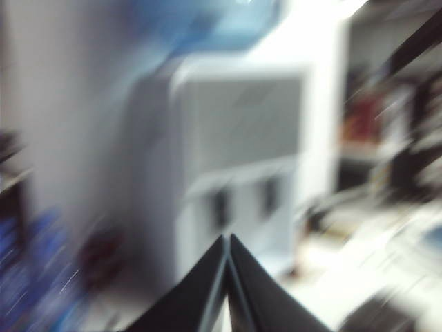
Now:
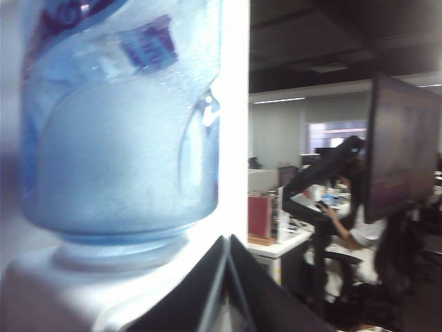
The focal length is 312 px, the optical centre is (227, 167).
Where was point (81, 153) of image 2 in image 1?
out of view
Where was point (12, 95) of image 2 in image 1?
out of view
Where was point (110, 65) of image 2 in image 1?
out of view
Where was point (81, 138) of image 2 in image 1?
out of view
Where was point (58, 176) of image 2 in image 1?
out of view
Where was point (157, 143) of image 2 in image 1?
out of view
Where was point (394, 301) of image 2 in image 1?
out of view
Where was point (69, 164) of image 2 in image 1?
out of view
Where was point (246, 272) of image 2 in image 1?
on the gripper
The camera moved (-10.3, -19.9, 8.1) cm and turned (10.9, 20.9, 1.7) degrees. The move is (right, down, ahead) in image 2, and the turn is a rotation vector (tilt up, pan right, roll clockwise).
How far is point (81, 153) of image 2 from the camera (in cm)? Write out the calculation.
Match in image 1: out of view, so can't triangulate
Estimated depth ≈ 35.2 cm
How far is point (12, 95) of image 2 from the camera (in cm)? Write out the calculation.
Match in image 1: out of view, so can't triangulate
Estimated depth ≈ 47.3 cm
